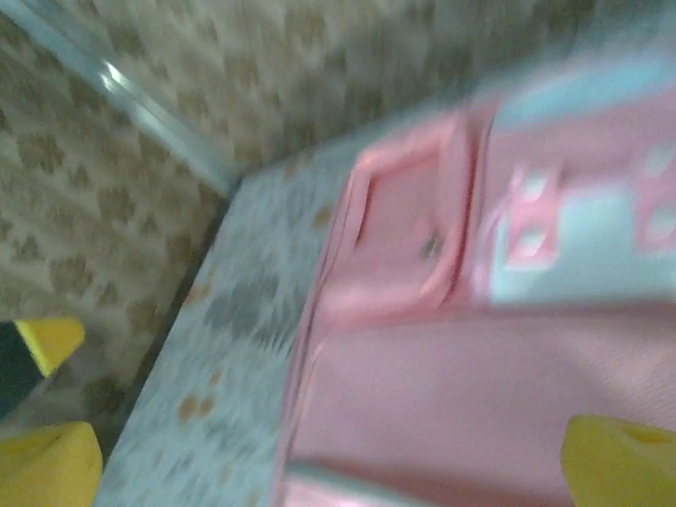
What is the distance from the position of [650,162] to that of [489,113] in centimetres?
12.6

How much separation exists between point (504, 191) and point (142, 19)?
656mm

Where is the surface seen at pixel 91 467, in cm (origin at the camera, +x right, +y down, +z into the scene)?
(-4.9, 4.2, 8.9)

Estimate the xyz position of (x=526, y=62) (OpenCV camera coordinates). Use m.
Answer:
(0.220, -0.223, 0.551)

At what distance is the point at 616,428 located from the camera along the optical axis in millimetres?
82

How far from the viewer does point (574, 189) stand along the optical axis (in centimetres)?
24.6

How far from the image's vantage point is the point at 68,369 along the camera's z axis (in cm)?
68.5

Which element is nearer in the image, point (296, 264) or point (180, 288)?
point (296, 264)

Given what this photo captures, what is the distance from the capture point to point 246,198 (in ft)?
2.741

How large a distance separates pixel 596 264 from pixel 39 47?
0.848 meters

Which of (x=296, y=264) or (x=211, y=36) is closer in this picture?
(x=296, y=264)

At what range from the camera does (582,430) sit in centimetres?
8.8

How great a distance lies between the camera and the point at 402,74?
65.1cm

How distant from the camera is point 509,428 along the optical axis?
208mm

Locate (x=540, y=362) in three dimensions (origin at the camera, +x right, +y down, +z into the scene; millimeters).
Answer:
(93, 50, 214)

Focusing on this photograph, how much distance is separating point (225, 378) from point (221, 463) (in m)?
0.107

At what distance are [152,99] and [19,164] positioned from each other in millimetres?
248

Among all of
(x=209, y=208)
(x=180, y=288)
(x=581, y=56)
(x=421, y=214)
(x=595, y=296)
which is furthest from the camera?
(x=209, y=208)

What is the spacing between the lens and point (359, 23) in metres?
0.606

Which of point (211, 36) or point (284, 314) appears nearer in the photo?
point (284, 314)

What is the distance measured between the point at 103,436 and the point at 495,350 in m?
0.692

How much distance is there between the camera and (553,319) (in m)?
0.219

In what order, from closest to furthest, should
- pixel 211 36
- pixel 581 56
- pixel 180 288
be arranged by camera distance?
pixel 581 56 → pixel 211 36 → pixel 180 288
